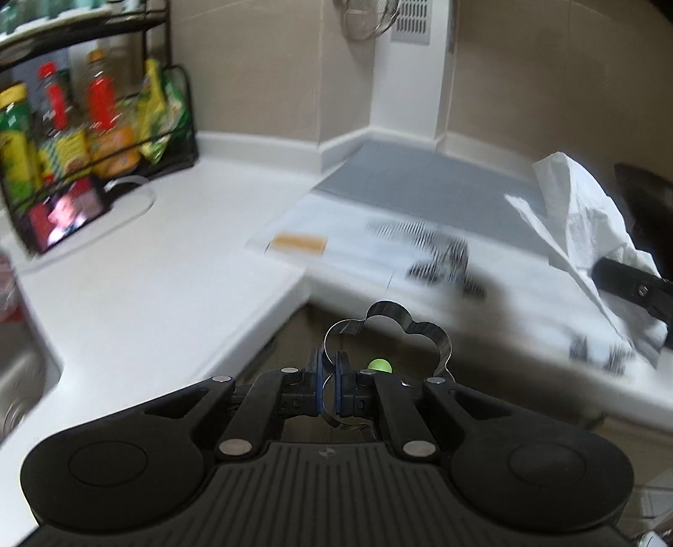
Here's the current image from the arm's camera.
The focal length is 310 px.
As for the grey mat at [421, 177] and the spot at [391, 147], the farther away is the spot at [391, 147].
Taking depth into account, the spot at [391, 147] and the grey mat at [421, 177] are 134 mm apart.
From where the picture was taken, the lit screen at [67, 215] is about 363 mm away.
